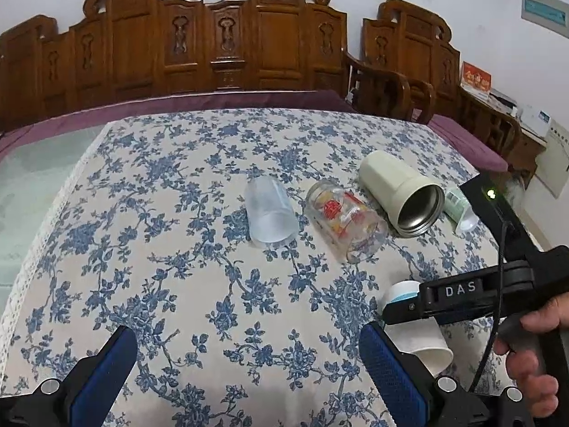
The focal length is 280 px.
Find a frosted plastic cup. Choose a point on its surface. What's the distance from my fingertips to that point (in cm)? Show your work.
Where the fingertips would meet: pixel (248, 320), depth ≈ 13.1 cm
Frosted plastic cup: pixel (269, 216), depth ≈ 33.6 cm
Ahead = object depth − fingertip depth = 33.6 − 13.1 = 20.5 cm
Right of the fingertips ≈ 2.5 cm
Down from the fingertips ≈ -7.2 cm
Distance = √(ahead² + right² + down²) = √(20.5² + 2.5² + (-7.2)²) = 21.9 cm
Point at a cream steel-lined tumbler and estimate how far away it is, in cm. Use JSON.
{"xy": [404, 194], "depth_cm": 31.9}
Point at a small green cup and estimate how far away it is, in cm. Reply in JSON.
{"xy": [460, 210], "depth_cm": 35.9}
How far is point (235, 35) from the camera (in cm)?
103.9
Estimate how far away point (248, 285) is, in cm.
30.5
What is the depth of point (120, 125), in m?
0.622
